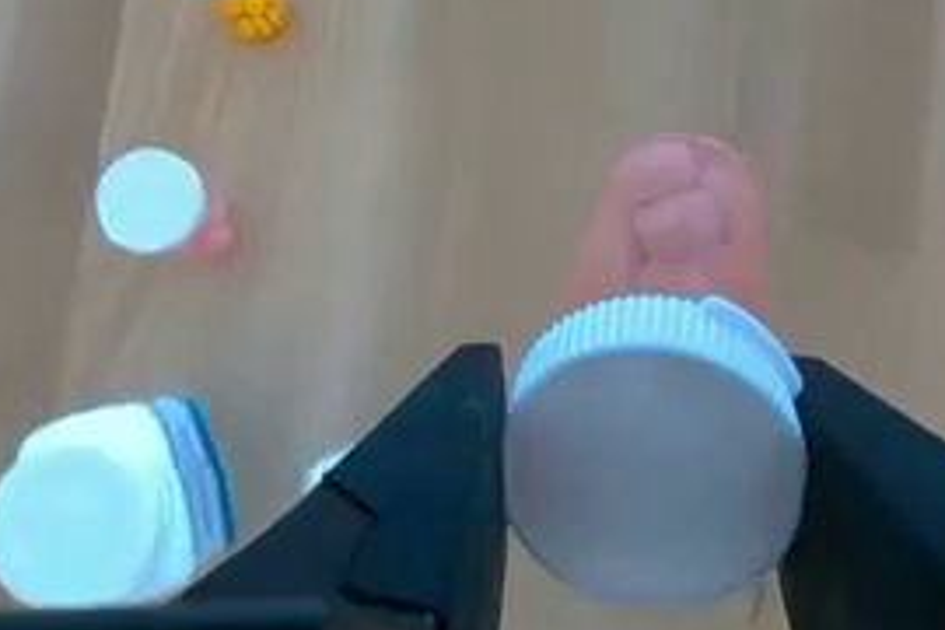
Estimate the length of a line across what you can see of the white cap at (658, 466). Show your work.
Physical size ≈ 2.6 cm
Endpoints: (658, 299), (658, 603)
Size in the image = 603 − 299 = 304 px
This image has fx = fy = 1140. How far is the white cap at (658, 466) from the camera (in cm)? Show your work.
Depth = focal length × physical size / size in the image = 1140 × 2.6 / 304 = 9.8 cm
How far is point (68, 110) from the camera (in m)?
0.397
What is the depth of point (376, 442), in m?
0.083
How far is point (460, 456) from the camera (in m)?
0.080
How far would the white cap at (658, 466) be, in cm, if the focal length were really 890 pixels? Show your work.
Depth = focal length × physical size / size in the image = 890 × 2.6 / 304 = 7.6 cm
